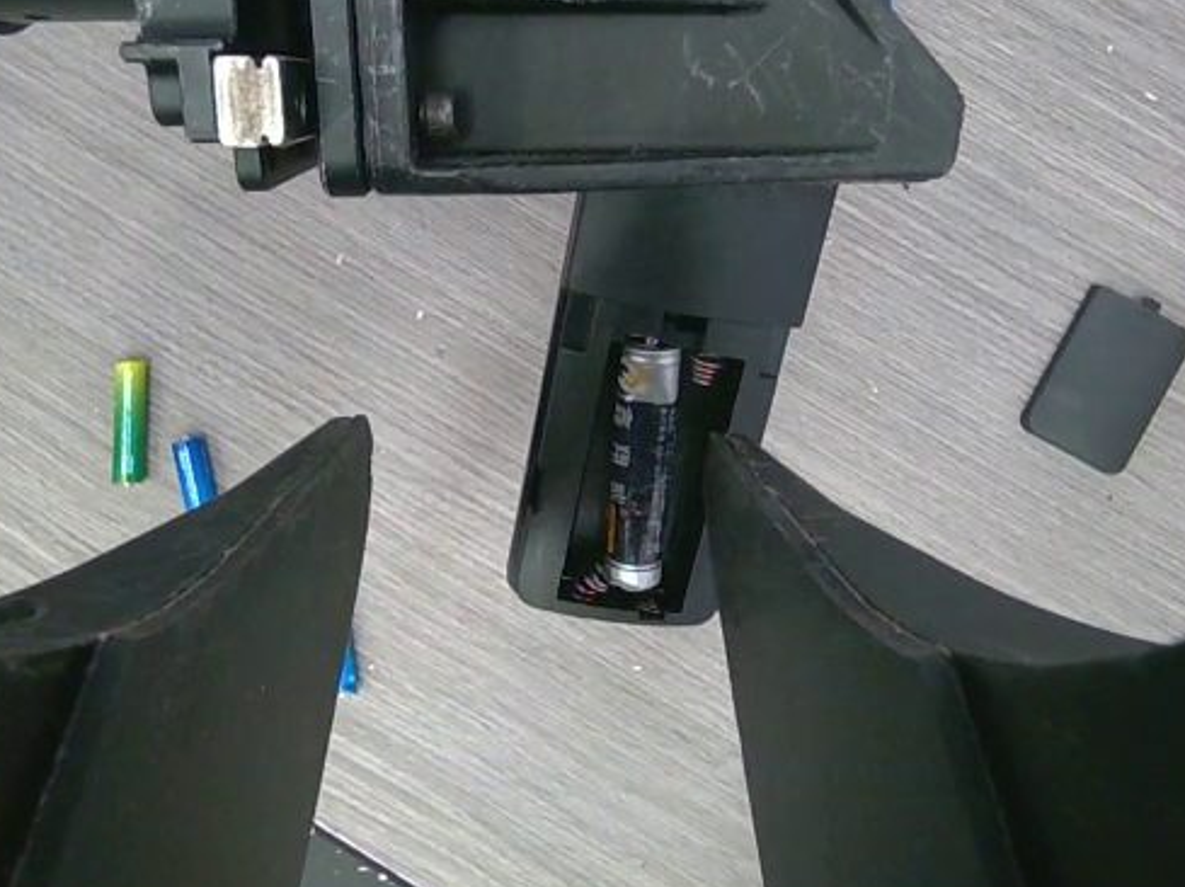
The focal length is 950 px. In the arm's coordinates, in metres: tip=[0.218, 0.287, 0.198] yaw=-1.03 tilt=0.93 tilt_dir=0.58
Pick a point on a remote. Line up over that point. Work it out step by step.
Remote: at (609, 304)
Where the gripper would land: (535, 449)
Error right in the picture: about 0.012 m
Error up in the picture: about 0.022 m
Picture right, in the arm's axes = (cos(yaw), sin(yaw)) = (cos(-1.03), sin(-1.03)) = (0.515, -0.857)
Picture up, in the arm's axes = (-sin(yaw), cos(yaw)) = (0.857, 0.515)
Move = error right * picture right + error up * picture up = 0.012 * (0.515, -0.857) + 0.022 * (0.857, 0.515) = (0.025, 0.001) m
New position = tip + move = (0.218, 0.287) + (0.025, 0.001) = (0.243, 0.288) m
Distance to move = sqrt(0.025^2 + 0.001^2) = 0.025 m
Lined up already (within 0.02 m)? 0.025 >= 0.02, so no
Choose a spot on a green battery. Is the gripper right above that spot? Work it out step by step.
Green battery: at (127, 420)
Where the gripper would land: (535, 449)
Error right in the picture: about -0.153 m
Error up in the picture: about -0.003 m
Picture right, in the arm's axes = (cos(yaw), sin(yaw)) = (cos(-1.03), sin(-1.03)) = (0.515, -0.857)
Picture up, in the arm's axes = (-sin(yaw), cos(yaw)) = (0.857, 0.515)
Move = error right * picture right + error up * picture up = -0.153 * (0.515, -0.857) + (-0.003) * (0.857, 0.515) = (-0.081, 0.130) m
New position = tip + move = (0.218, 0.287) + (-0.081, 0.130) = (0.137, 0.417) m
Distance to move = sqrt((-0.081)^2 + 0.130^2) = 0.153 m
Lined up (within 0.02 m)? 0.153 >= 0.02, so no
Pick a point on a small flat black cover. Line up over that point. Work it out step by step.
Small flat black cover: at (1103, 379)
Where the gripper would land: (535, 449)
Error right in the picture: about 0.182 m
Error up in the picture: about 0.014 m
Picture right, in the arm's axes = (cos(yaw), sin(yaw)) = (cos(-1.03), sin(-1.03)) = (0.515, -0.857)
Picture up, in the arm's axes = (-sin(yaw), cos(yaw)) = (0.857, 0.515)
Move = error right * picture right + error up * picture up = 0.182 * (0.515, -0.857) + 0.014 * (0.857, 0.515) = (0.106, -0.149) m
New position = tip + move = (0.218, 0.287) + (0.106, -0.149) = (0.324, 0.138) m
Distance to move = sqrt(0.106^2 + (-0.149)^2) = 0.183 m
Lined up already (within 0.02 m)? 0.183 >= 0.02, so no
